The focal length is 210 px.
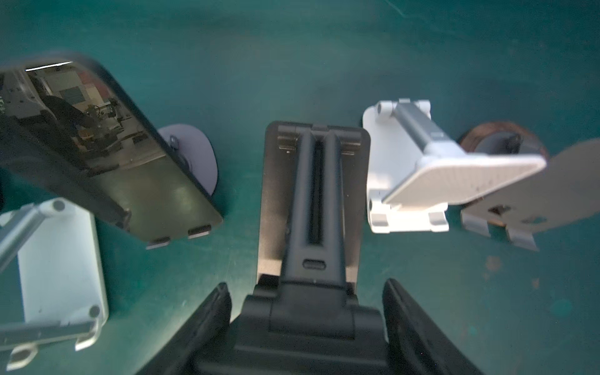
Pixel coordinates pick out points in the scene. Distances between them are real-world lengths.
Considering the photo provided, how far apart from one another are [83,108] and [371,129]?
0.196 meters

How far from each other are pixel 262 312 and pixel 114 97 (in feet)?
0.334

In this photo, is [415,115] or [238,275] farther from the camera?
[238,275]

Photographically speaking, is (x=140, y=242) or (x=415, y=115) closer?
(x=415, y=115)

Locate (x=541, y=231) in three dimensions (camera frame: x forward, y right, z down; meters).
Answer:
(0.200, 0.226, 0.053)

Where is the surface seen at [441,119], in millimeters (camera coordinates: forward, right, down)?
(209, 138, -49)

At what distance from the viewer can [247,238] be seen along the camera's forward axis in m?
0.197

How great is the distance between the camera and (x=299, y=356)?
0.060 meters

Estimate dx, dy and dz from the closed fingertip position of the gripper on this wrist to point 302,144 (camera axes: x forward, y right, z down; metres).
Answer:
(0.022, 0.001, -0.065)

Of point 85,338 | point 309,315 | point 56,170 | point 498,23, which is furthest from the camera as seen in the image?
point 498,23

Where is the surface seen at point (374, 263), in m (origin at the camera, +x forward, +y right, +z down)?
(0.196, 0.068, 0.079)

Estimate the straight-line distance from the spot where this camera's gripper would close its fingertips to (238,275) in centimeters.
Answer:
12.1

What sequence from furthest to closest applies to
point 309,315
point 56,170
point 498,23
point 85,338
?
point 498,23 → point 85,338 → point 56,170 → point 309,315

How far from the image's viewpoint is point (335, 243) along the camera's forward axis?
0.082m

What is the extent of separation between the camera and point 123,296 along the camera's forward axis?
19.1cm

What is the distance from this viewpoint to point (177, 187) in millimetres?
141

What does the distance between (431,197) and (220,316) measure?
0.143 meters

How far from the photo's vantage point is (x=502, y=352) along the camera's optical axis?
0.188 meters

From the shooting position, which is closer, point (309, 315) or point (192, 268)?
point (309, 315)

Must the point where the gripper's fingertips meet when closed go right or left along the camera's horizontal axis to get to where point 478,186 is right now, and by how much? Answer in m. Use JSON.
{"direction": "right", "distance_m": 0.108}

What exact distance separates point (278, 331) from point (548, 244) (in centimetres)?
27.4

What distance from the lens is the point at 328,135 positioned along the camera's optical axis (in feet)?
0.403

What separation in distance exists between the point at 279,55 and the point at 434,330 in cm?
22.7

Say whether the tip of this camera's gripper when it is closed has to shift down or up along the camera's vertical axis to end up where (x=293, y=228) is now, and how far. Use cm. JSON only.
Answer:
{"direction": "up", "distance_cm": 2.9}

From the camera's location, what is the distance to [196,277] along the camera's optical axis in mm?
193

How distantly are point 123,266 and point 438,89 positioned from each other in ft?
1.118

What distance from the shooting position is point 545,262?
7.72 inches
